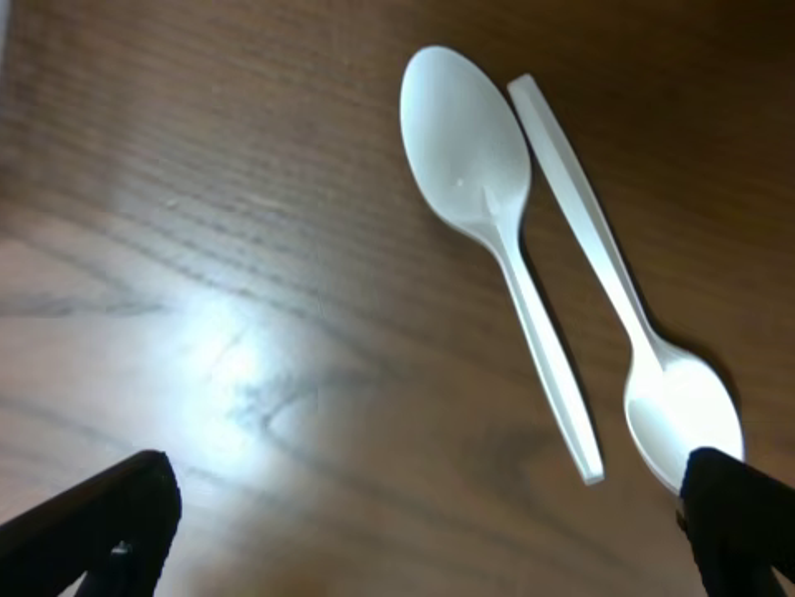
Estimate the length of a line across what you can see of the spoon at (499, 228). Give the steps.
True size ≈ 16.8 cm
Opposite edges: (422, 49), (604, 473)
Size in the image = √((604 − 422)² + (473 − 49)²) = 461 px
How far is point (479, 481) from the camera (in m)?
0.21
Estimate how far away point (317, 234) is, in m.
0.18
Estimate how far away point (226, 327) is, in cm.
19.3
